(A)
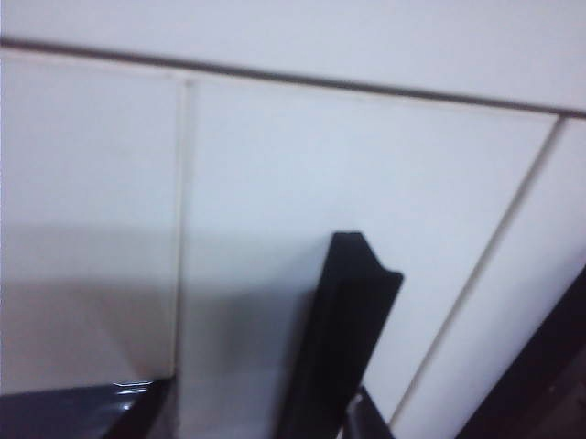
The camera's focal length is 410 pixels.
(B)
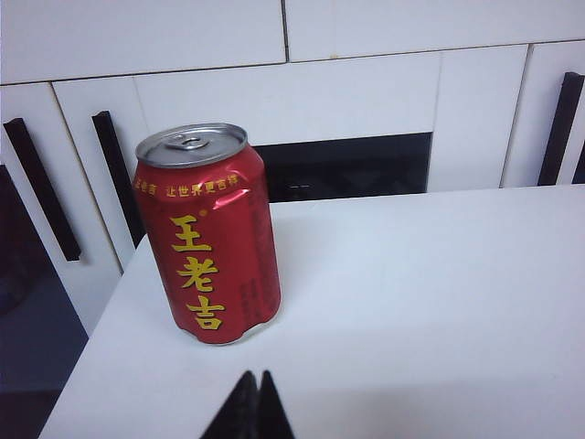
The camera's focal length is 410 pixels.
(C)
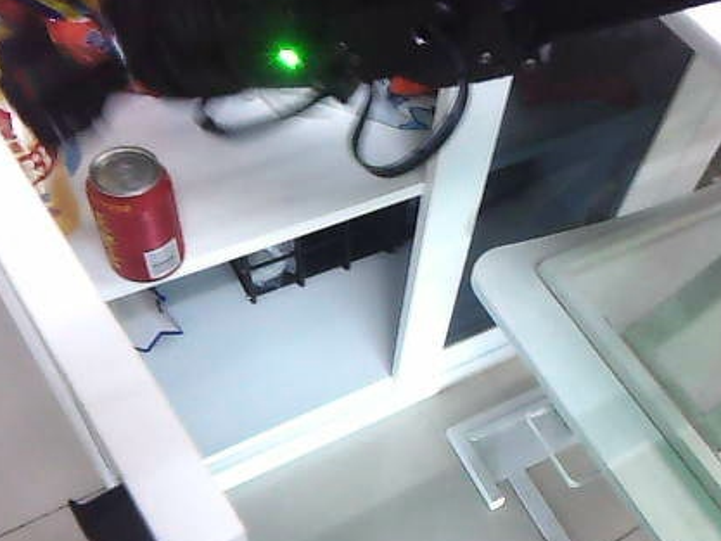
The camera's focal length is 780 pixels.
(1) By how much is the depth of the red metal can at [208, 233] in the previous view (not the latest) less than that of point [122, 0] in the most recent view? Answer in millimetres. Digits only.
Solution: 190
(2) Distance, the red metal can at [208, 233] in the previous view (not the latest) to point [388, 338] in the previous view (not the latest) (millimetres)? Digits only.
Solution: 116
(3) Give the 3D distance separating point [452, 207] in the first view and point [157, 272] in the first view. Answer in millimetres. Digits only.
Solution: 64
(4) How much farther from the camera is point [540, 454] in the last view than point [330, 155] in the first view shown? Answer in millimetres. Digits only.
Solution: 1093
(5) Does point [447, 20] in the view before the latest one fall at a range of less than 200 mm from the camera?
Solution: no
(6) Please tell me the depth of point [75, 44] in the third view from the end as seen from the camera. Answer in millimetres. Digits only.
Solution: 56
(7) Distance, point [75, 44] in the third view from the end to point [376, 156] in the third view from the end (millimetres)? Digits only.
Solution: 52
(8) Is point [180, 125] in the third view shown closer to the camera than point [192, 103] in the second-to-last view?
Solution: no
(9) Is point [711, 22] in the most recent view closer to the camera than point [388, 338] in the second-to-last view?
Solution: no
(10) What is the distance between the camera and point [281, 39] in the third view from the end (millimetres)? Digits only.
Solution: 64
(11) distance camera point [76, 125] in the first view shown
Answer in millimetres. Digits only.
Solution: 63
